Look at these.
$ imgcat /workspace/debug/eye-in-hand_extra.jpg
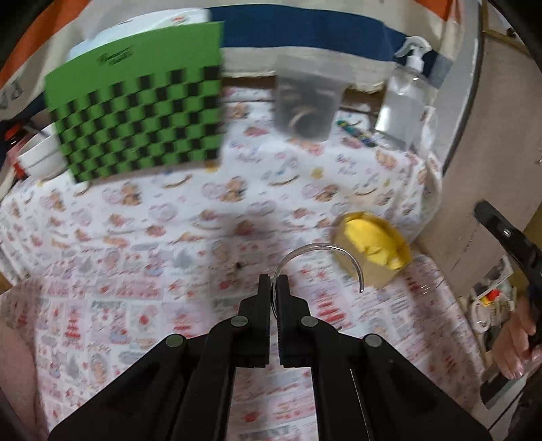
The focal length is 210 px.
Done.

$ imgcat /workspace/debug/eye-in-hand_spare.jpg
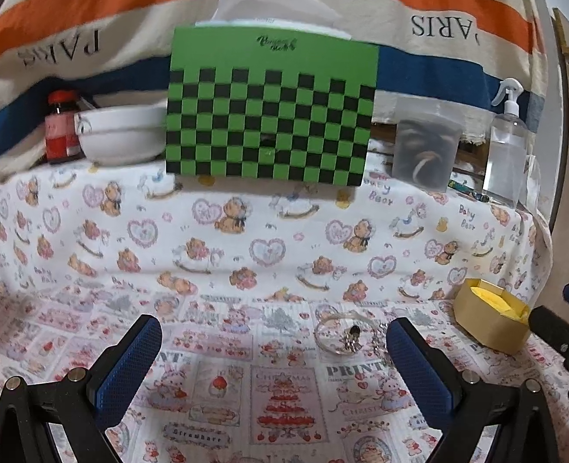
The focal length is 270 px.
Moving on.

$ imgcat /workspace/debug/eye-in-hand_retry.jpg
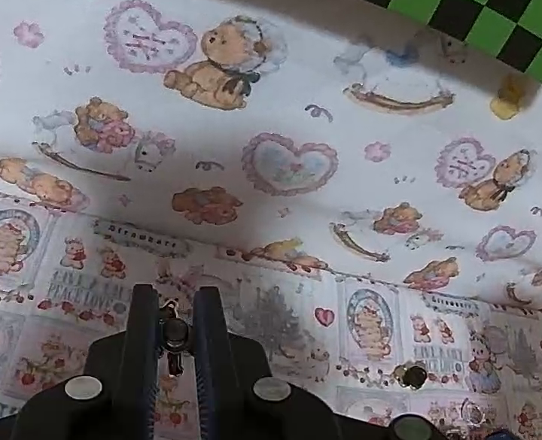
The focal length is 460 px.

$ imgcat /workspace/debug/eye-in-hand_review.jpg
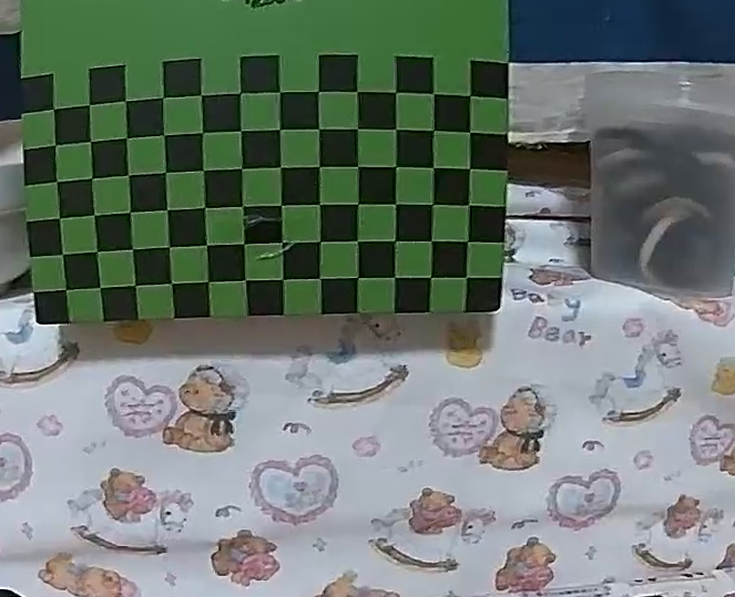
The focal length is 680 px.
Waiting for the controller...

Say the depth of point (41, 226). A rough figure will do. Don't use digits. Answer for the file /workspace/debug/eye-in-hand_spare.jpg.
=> Nine inches.
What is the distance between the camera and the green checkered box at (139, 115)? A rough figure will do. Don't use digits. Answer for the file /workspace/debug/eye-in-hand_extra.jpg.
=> Five inches.
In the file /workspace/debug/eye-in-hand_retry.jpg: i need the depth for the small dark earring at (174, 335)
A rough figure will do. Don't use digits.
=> Five inches.
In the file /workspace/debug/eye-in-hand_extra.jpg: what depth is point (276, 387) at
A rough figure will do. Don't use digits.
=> Seven inches.
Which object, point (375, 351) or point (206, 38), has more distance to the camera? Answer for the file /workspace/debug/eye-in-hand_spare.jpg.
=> Point (375, 351).
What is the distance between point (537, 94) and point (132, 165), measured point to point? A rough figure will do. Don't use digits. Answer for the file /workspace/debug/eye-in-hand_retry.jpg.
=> Six inches.
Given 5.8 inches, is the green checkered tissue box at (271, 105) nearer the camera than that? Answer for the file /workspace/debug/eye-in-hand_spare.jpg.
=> No.
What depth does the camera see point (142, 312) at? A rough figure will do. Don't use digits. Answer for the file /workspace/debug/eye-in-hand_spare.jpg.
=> Nine inches.
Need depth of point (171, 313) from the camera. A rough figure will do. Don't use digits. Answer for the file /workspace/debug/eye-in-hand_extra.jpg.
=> Eight inches.
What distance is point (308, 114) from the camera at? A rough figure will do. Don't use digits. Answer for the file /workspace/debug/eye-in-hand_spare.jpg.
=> Eight inches.
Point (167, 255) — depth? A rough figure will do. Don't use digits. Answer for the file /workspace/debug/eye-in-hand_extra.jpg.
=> Ten inches.
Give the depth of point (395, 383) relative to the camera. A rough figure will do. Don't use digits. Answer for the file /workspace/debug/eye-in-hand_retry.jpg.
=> Eight inches.
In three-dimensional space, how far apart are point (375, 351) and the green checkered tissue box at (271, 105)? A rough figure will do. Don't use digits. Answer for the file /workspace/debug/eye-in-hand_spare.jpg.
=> Nine inches.
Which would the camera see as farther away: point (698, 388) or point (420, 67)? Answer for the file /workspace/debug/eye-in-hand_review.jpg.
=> Point (698, 388).
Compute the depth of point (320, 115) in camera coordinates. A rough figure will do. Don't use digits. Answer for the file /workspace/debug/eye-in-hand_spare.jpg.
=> Eight inches.
